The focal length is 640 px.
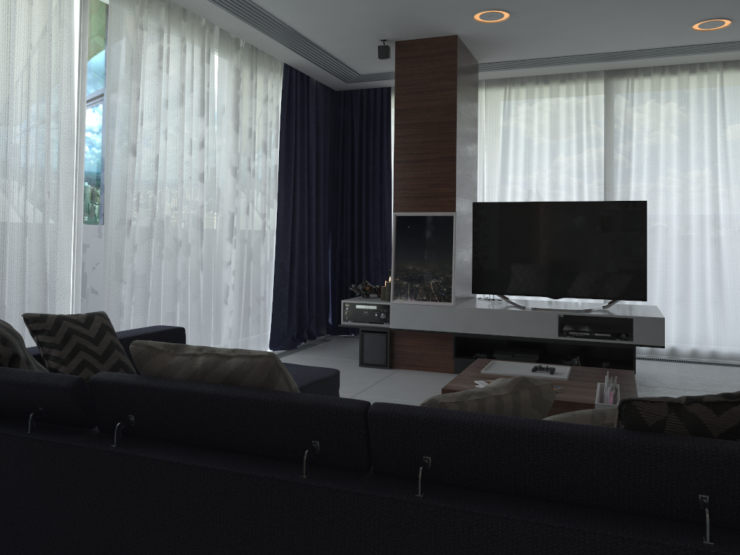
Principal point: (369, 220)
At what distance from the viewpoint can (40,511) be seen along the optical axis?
1709 mm

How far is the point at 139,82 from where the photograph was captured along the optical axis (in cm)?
394

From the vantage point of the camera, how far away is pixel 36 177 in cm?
338

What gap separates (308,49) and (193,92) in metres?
1.14

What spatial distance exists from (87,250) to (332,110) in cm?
338

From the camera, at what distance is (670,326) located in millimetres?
5593

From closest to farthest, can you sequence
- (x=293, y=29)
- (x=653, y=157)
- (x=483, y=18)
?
1. (x=483, y=18)
2. (x=293, y=29)
3. (x=653, y=157)

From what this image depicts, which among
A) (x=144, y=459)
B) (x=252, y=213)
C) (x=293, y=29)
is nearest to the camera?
(x=144, y=459)

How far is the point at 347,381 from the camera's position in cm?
446

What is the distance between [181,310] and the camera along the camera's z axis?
4443mm

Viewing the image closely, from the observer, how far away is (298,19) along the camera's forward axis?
4.56 m

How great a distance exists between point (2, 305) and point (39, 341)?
2.37 ft

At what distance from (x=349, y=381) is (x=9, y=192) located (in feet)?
7.98

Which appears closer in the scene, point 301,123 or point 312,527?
point 312,527

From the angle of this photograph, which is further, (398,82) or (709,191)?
(709,191)

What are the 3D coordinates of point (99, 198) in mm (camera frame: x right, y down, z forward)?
(-1699, -139, 4007)

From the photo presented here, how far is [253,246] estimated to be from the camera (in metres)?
5.27

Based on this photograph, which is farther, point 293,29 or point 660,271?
point 660,271

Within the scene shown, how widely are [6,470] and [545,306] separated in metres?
3.90

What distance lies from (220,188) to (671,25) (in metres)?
3.50

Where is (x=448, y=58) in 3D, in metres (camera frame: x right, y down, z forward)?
(0.60, -1.23, 4.85)

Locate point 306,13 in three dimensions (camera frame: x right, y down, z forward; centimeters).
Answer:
(-44, -144, 442)

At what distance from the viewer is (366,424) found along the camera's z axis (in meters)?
1.48
